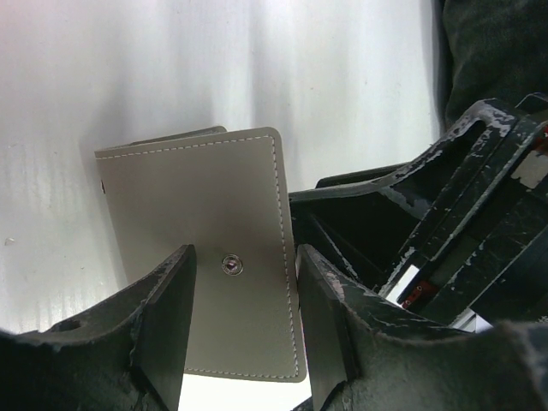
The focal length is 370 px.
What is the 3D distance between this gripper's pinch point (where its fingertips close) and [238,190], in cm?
2.6

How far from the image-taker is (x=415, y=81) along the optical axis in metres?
0.393

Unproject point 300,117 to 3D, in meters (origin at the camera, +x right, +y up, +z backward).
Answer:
(0.018, 0.061, -0.259)

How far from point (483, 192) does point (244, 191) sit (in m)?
0.078

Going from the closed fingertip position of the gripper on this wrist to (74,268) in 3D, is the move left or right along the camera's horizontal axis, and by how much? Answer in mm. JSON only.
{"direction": "left", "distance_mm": 75}

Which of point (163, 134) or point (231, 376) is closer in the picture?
point (231, 376)

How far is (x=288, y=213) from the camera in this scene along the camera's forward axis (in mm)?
139

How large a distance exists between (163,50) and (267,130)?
8.4 cm

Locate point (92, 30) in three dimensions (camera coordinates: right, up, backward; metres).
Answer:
(-0.079, 0.075, -0.154)

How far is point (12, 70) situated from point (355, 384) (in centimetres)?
15.6

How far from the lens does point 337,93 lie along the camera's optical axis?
29.0 centimetres

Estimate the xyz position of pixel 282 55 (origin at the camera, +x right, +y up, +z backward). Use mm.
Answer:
(5, 98, -242)

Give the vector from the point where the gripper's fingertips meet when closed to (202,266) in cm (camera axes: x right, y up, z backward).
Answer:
(-1.8, -0.6, -0.2)

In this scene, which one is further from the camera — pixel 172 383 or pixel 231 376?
pixel 231 376

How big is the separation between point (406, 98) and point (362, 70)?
8.5 centimetres

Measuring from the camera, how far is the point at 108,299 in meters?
0.088

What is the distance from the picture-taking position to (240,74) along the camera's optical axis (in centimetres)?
21.6

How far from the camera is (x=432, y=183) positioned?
0.131m

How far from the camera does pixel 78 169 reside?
153 millimetres

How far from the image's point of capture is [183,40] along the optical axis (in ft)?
0.615

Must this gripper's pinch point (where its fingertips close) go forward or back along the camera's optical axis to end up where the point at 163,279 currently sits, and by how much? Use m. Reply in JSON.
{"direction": "back", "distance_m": 0.047}

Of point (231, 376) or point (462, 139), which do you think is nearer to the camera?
point (462, 139)

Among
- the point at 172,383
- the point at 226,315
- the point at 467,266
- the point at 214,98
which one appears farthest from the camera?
the point at 214,98

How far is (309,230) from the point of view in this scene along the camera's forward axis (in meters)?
0.175

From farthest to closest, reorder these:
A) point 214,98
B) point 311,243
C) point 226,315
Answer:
point 214,98, point 311,243, point 226,315

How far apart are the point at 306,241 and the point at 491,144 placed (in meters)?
0.090
